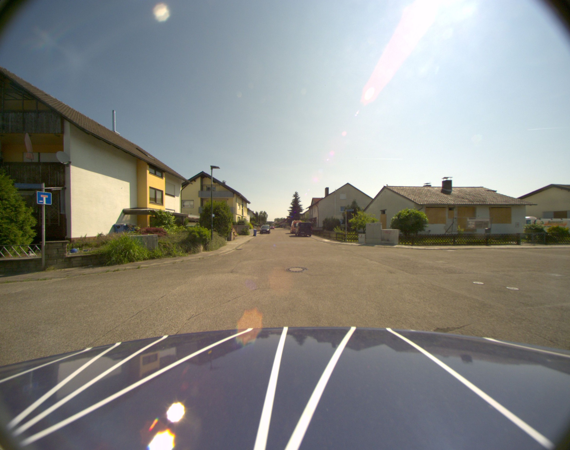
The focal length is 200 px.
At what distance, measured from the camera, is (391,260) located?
885cm

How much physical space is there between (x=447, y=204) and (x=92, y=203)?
27490mm

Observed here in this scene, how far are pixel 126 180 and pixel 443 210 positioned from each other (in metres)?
27.6

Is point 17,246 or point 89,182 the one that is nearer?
point 17,246

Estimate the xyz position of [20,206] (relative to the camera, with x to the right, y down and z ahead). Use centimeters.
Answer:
(-1181, -94, 891)

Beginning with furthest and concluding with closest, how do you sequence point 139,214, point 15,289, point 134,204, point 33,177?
point 134,204
point 139,214
point 33,177
point 15,289

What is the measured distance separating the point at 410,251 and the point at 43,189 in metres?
20.9

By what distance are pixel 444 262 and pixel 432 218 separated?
13.1m

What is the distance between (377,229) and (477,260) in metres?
6.66

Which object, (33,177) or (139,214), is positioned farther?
(139,214)

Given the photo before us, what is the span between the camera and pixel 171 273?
7.12 metres

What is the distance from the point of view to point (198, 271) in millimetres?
7267

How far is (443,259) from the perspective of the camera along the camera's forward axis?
909cm

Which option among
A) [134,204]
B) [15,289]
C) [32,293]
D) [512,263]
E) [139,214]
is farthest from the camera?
[134,204]

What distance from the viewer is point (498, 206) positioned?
65.2 feet

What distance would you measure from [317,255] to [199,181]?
1214 inches

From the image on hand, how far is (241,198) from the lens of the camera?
130 feet

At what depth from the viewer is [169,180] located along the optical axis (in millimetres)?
20906

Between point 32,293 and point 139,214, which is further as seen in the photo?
point 139,214

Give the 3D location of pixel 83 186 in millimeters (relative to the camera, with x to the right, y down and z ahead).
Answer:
(-11862, -2402, 11738)

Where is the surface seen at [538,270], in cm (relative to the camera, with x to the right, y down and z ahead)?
(881, 152, 698)

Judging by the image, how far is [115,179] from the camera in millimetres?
14003

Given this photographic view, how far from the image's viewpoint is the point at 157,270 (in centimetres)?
761
